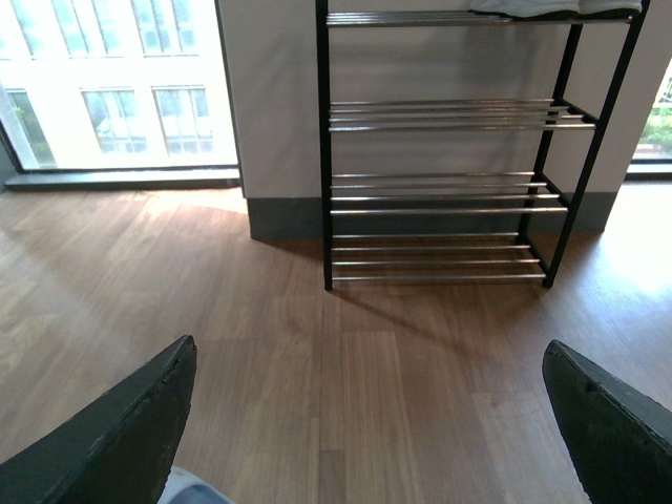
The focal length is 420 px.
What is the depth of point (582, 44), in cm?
85.1
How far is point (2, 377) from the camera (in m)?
0.726
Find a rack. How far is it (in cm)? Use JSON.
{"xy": [521, 194], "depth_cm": 105.8}
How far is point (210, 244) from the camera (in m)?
1.093
